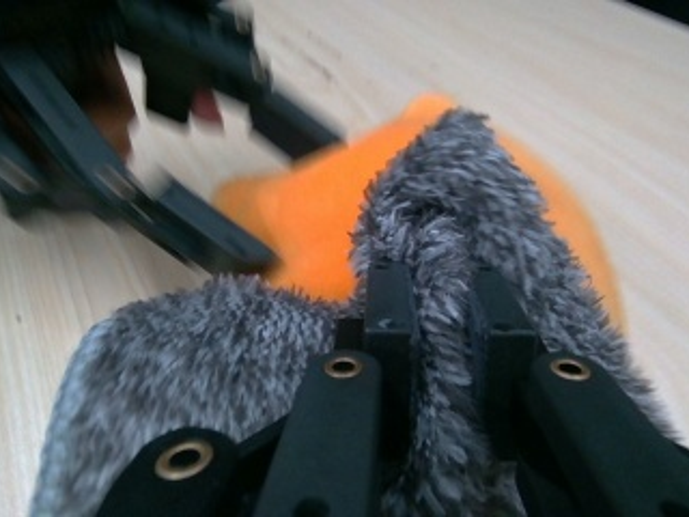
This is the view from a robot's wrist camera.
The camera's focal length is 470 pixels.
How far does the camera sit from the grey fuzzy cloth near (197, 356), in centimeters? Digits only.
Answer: 9.2
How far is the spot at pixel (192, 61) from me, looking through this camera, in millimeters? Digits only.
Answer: 169
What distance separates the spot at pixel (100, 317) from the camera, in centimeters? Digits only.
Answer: 22.1
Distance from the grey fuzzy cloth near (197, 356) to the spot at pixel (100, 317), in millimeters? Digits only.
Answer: 153
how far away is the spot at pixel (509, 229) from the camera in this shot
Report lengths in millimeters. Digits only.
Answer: 98
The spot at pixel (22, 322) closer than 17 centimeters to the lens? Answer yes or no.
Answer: No.
